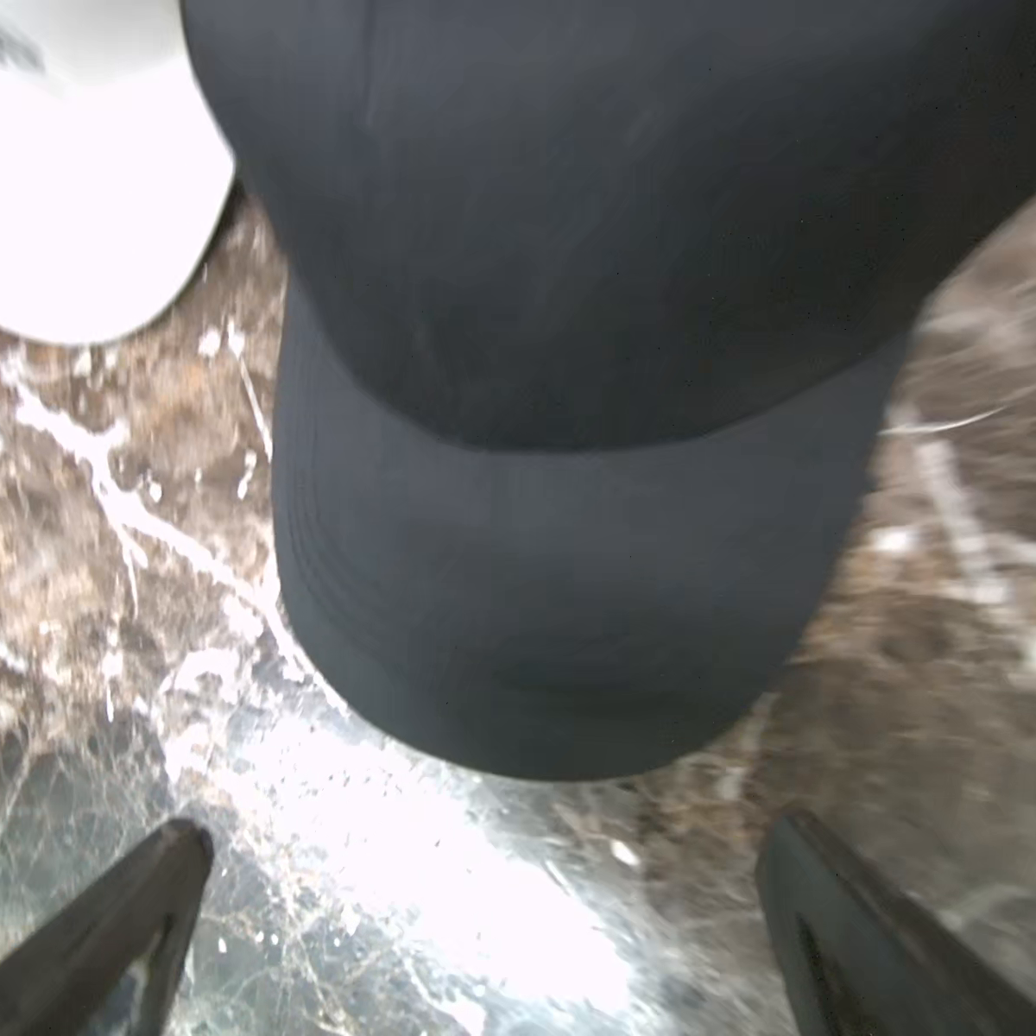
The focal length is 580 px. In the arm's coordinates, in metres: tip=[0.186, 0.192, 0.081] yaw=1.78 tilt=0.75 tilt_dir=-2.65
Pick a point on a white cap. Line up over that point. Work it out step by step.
White cap: pixel (73, 167)
Spot straight below the gripper: (549, 782)
Error right in the image ≈ -0.192 m
Error up in the image ≈ 0.214 m
Image right, in the arm's axes = (cos(yaw), sin(yaw)) = (cos(1.78), sin(1.78)) = (-0.208, 0.978)
Image up, in the arm's axes = (-sin(yaw), cos(yaw)) = (-0.978, -0.208)
Move = error right · image right + error up · image up = -0.192 · (-0.208, 0.978) + 0.214 · (-0.978, -0.208) = (-0.169, -0.232) m
New position = tip + move = (0.186, 0.192) + (-0.169, -0.232) = (0.017, -0.040) m
Length of the move = √((-0.169)² + (-0.232)²) = 0.287 m
Already lined up (within 0.02 m)? 0.287 ≥ 0.02, so no
